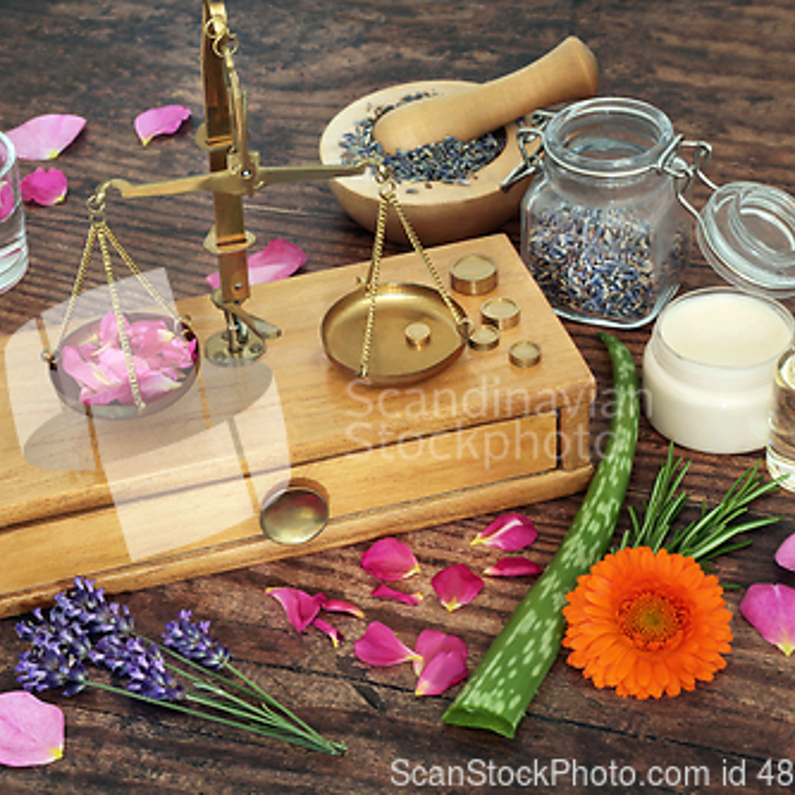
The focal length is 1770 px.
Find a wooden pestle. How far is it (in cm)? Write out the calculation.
Pixel: (492, 101)
Edge pixels: (376, 139), (598, 63)
Size in the image = √((598 − 376)² + (139 − 63)²) = 235 px
Actual size ≈ 9.7 cm
Distance = focal length × actual size / size in the image = 1770 × 9.7 / 235 = 73.1 cm
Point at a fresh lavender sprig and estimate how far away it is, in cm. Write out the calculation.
Pixel: (149, 667)
Edge pixels: (22, 621), (344, 748)
Size in the image = √((344 − 22)² + (748 − 621)²) = 346 px
Actual size ≈ 11.5 cm
Distance = focal length × actual size / size in the image = 1770 × 11.5 / 346 = 58.8 cm
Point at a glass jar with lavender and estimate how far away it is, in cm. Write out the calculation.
Pixel: (605, 213)
Edge pixels: (602, 99), (609, 325)
Size in the image = √((609 − 602)² + (325 − 99)²) = 226 px
Actual size ≈ 8.8 cm
Distance = focal length × actual size / size in the image = 1770 × 8.8 / 226 = 68.9 cm
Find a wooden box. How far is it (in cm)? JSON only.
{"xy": [235, 447], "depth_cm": 60.5}
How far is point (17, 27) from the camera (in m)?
0.92
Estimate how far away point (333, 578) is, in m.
0.62
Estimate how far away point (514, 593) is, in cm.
60.9
